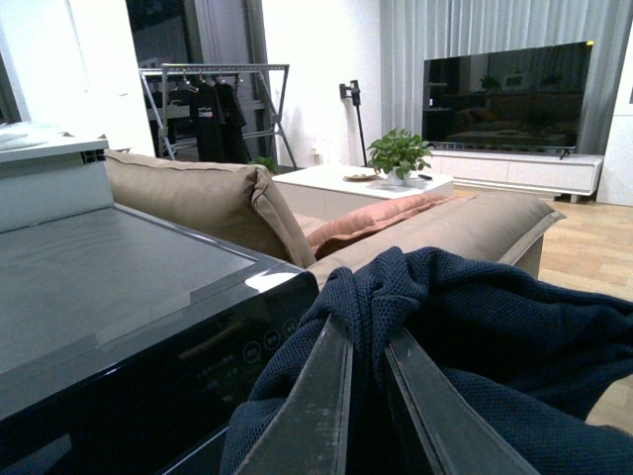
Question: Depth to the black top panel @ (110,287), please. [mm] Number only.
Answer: 401

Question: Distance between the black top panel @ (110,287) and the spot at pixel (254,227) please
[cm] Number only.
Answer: 39.9

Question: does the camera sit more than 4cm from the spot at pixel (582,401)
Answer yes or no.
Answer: yes

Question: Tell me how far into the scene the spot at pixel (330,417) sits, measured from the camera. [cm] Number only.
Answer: 6.3

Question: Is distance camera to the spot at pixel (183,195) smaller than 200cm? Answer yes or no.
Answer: yes

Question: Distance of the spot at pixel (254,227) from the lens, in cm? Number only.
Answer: 78.2

